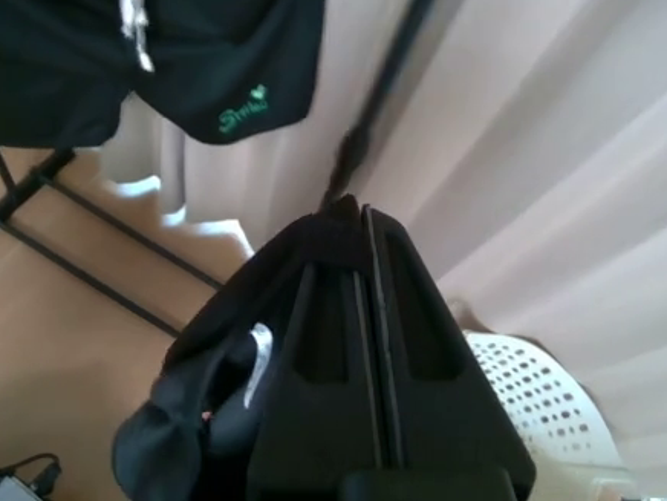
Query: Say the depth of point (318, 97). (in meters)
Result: Estimated at 0.871 meters.
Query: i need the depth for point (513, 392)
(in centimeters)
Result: Its depth is about 125.3 centimeters.
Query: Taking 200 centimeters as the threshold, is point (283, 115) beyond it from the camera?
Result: no
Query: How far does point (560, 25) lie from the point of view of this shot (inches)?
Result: It's roughly 24.8 inches from the lens.
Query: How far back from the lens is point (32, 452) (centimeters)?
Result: It's 106.4 centimeters away.
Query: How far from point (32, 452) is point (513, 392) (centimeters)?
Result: roughly 111.8 centimeters
